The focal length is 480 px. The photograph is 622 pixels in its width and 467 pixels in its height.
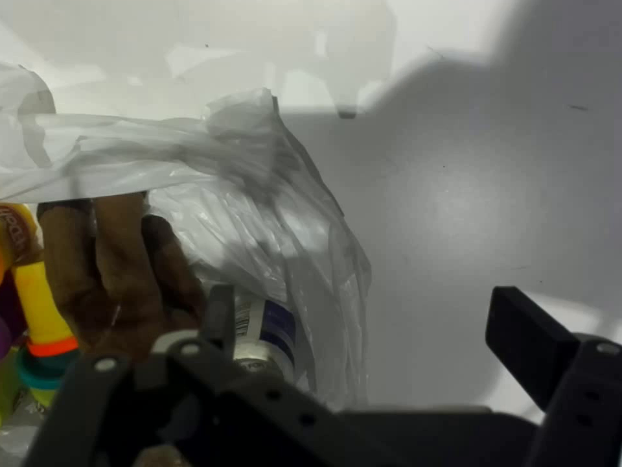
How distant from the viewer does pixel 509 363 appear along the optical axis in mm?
151

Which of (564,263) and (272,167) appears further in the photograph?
(564,263)

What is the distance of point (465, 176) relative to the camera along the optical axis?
0.920 ft

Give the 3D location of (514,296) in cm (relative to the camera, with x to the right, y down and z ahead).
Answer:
(6.2, 1.9, 15.1)

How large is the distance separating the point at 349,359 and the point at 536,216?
5.40 inches

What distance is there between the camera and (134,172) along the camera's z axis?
0.24 metres

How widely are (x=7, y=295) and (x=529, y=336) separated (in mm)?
282

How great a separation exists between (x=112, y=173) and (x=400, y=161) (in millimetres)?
160

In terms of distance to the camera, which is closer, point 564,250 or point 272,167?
point 272,167

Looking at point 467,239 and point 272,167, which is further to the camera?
point 467,239

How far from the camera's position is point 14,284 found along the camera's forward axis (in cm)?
28.1

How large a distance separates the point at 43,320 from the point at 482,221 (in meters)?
0.27

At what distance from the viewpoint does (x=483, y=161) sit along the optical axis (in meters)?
0.28

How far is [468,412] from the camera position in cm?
9.9

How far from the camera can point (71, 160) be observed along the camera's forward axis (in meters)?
0.24

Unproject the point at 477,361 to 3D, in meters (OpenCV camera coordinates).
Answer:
(0.113, 0.087, 0.333)

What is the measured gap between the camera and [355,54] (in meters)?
0.26

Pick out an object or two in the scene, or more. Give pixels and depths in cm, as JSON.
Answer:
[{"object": "yellow tub", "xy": [42, 305], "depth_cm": 27.2}, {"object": "white bottle", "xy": [268, 331], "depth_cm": 27.1}]
